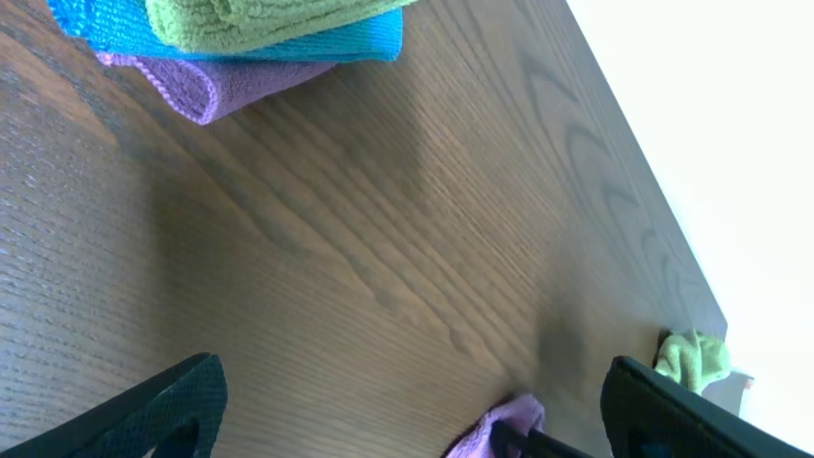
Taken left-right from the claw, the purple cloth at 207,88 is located 0.08 m left.
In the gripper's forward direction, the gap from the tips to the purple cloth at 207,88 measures 0.10 m.
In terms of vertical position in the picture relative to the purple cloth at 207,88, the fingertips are further down.
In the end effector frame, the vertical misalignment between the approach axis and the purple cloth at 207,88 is 0.05 m up.
